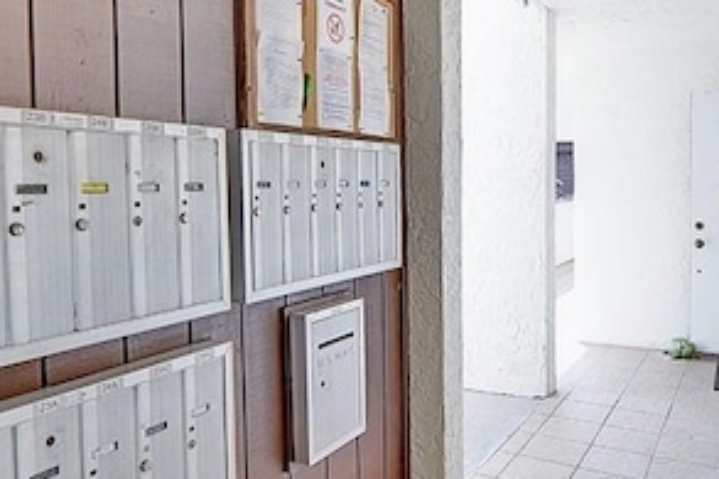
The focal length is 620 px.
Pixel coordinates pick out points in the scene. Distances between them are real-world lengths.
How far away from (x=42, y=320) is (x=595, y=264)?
4.30m

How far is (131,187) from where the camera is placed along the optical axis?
4.09 feet

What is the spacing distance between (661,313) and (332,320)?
349 centimetres

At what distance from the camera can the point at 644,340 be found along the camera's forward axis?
4566 mm

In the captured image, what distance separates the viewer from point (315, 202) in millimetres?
1775

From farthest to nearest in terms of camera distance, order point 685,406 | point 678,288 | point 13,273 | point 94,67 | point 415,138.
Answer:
point 678,288 → point 685,406 → point 415,138 → point 94,67 → point 13,273

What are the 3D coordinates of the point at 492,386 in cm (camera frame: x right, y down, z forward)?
(81, 87, 378)

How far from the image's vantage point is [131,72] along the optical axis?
1.33 meters

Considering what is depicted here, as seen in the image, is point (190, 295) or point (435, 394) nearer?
point (190, 295)

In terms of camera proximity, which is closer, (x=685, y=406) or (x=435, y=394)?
(x=435, y=394)

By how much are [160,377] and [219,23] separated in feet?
2.77

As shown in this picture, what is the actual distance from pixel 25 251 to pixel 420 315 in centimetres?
148

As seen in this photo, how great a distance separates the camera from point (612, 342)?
470 centimetres

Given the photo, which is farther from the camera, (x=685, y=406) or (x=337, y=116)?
(x=685, y=406)

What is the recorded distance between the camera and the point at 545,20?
136 inches

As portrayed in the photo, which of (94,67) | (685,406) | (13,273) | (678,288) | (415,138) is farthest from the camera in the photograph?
(678,288)

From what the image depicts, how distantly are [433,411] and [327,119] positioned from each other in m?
1.15

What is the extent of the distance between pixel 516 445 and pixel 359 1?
6.97ft

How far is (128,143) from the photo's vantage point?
1.23 meters

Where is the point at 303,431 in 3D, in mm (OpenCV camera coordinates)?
(-152, 526, 1770)

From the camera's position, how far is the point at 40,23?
3.82ft

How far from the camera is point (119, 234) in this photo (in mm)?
1234

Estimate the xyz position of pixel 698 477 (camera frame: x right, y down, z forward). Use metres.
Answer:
(1.39, 0.97, 2.56)
